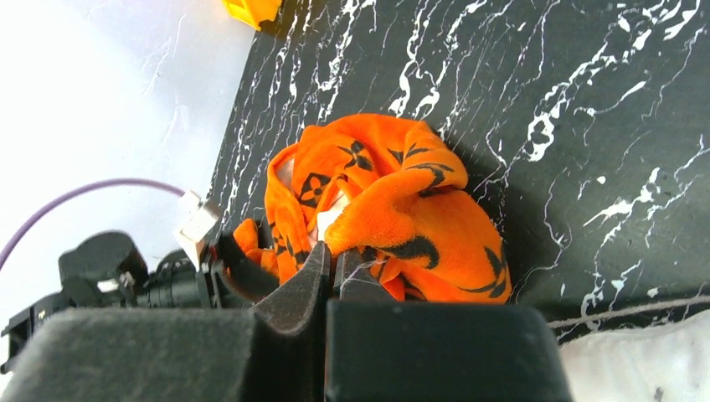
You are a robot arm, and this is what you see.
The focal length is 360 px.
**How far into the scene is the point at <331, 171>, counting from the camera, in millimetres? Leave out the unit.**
430

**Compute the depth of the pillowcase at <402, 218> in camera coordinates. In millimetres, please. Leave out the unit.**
176

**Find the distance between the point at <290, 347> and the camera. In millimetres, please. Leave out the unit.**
47

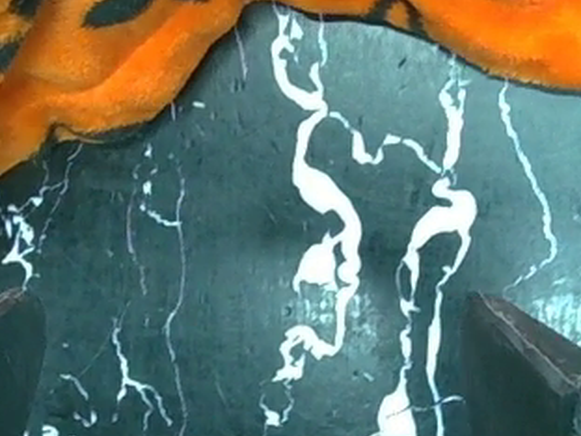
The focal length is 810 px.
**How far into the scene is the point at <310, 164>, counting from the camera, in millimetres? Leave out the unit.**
288

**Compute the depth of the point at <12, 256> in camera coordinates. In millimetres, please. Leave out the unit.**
311

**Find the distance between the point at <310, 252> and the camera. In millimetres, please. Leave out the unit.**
292

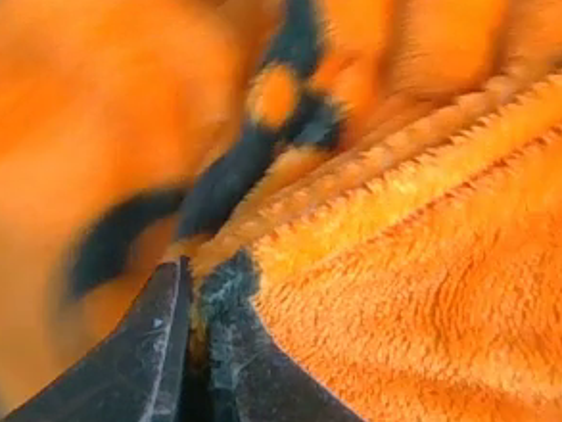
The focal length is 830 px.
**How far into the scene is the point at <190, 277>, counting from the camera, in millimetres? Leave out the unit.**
133

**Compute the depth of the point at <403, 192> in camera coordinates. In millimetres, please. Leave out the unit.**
142

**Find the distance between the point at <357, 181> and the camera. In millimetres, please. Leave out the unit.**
142

